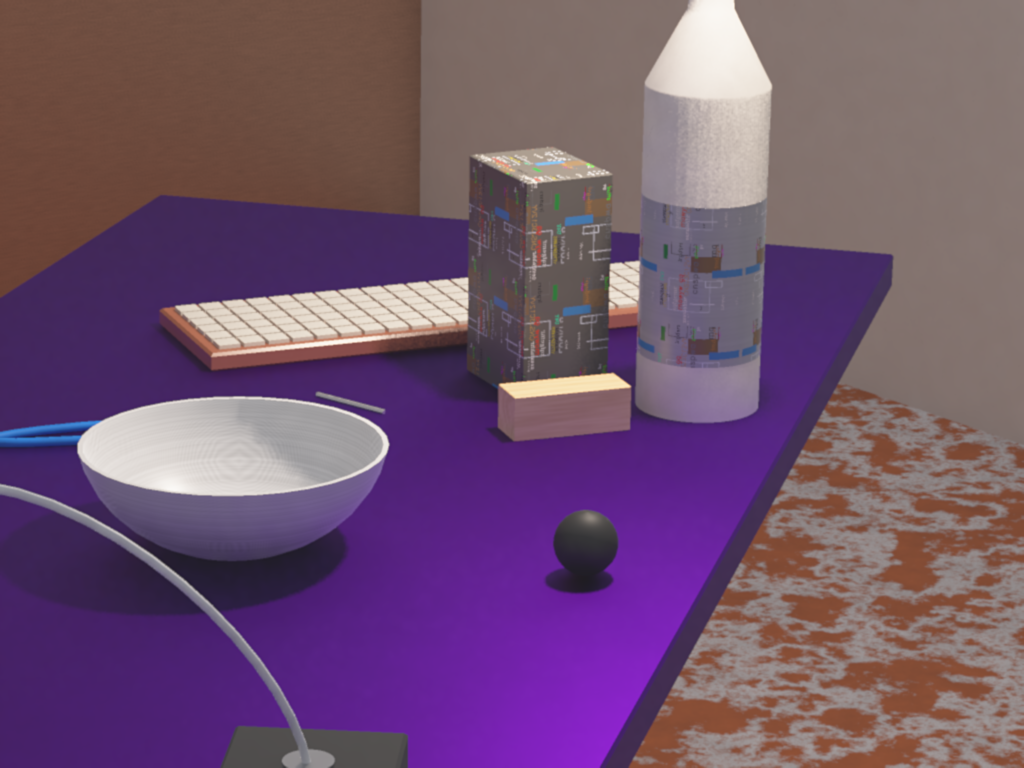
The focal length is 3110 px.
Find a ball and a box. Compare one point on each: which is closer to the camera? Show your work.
Ball: pixel (585, 542), depth ≈ 187.4 cm
Box: pixel (538, 266), depth ≈ 219.4 cm
Comparison: 187.4 < 219.4
Answer: ball
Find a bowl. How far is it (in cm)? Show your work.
Location: (233, 464)
Edges: (88, 479), (376, 479)
Size in the image = 376 - 88 = 288 px
Real size ≈ 17.5 cm
Depth = focal length × real size / size in the image = 3110 × 17.5 / 288 = 189.0 cm
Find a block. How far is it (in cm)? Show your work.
Location: (564, 407)
Edges: (498, 413), (630, 401)
Size in the image = √((630 - 498)² + (413 - 401)²) = 133 px
Real size ≈ 9.3 cm
Depth = focal length × real size / size in the image = 3110 × 9.3 / 133 = 217.5 cm
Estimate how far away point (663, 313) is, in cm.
217.4
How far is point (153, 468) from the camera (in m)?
1.992
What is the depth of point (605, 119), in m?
5.575
